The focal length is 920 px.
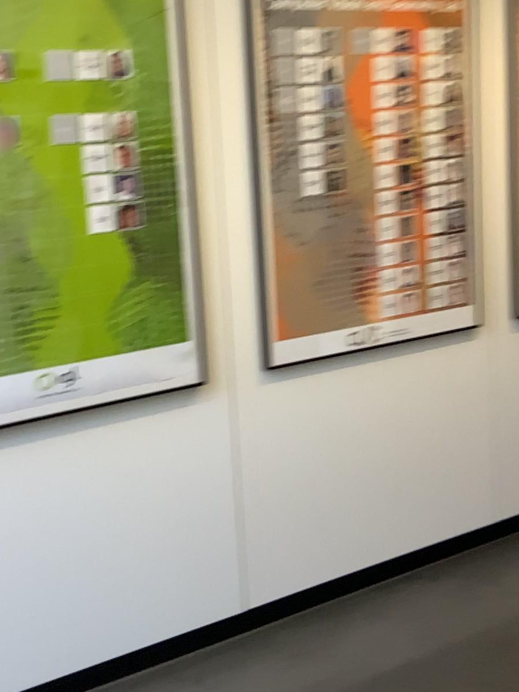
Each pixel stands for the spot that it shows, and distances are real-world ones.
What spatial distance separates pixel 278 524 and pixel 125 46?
5.21ft

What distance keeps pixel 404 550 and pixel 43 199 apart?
184 centimetres

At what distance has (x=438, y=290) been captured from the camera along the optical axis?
324 cm

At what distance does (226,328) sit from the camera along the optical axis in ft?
9.25

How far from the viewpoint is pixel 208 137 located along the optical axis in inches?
105

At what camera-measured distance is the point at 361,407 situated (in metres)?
3.16

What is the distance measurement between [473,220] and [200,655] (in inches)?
67.5

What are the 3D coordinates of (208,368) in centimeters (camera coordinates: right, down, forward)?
(-16, 7, 282)

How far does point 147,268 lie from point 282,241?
0.48 m

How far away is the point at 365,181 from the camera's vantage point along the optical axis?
298 cm

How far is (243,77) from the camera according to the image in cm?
269

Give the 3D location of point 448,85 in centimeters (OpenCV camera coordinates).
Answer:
(65, -89, 310)

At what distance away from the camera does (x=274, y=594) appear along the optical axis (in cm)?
309

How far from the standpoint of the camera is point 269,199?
2.81 metres

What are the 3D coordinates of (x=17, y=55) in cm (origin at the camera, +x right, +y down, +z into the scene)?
(-63, -75, 230)

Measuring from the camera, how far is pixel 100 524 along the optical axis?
2.71m
